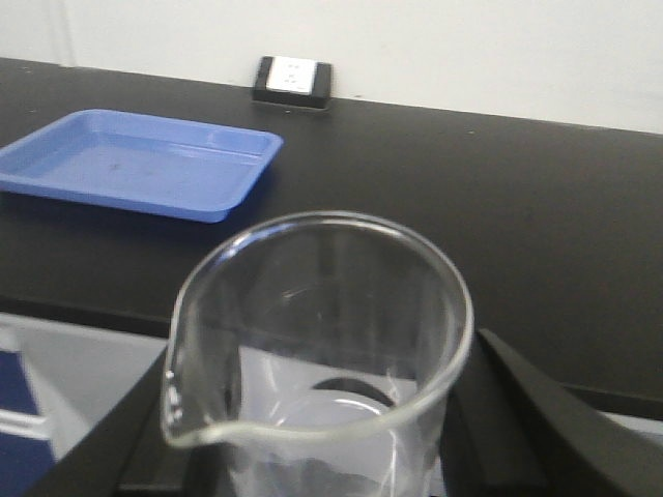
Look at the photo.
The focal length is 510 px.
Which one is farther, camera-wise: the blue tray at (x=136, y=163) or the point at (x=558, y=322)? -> the blue tray at (x=136, y=163)
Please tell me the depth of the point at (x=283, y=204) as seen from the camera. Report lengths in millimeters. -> 649 millimeters
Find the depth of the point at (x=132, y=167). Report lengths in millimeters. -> 711 millimeters
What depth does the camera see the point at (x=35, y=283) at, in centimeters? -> 48.4 centimeters
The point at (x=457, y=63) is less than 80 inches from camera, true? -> yes
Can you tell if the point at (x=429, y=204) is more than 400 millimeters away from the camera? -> yes
